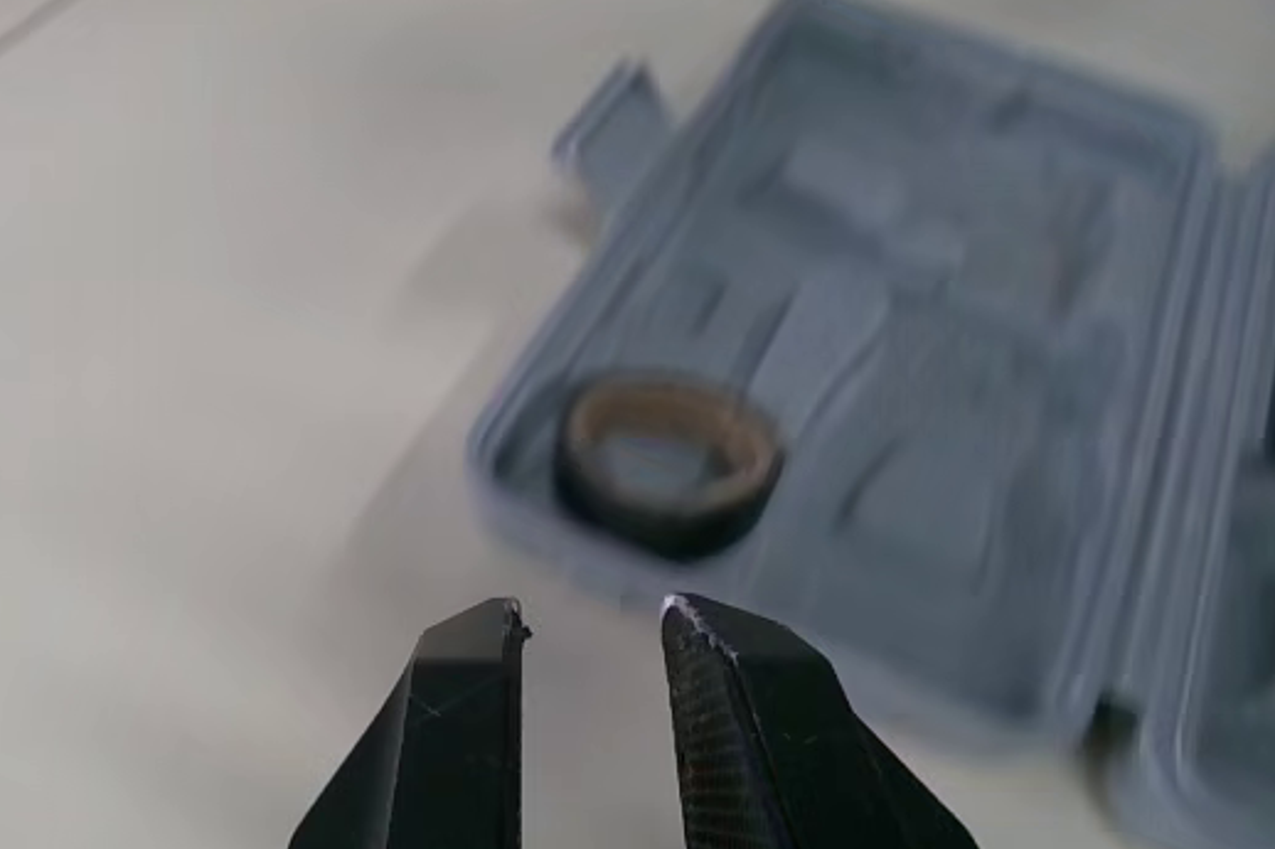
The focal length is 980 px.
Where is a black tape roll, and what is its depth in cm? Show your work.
Location: (690, 525)
Edges: (562, 420), (765, 501)
Apparent span = √((765 - 562)² + (501 - 420)²) = 219 px
Real span ≈ 4.2 cm
Distance = focal length · real span / apparent span = 980 · 4.2 / 219 = 18.8 cm
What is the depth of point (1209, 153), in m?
0.246
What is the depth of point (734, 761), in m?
0.071
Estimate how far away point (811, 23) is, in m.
0.271
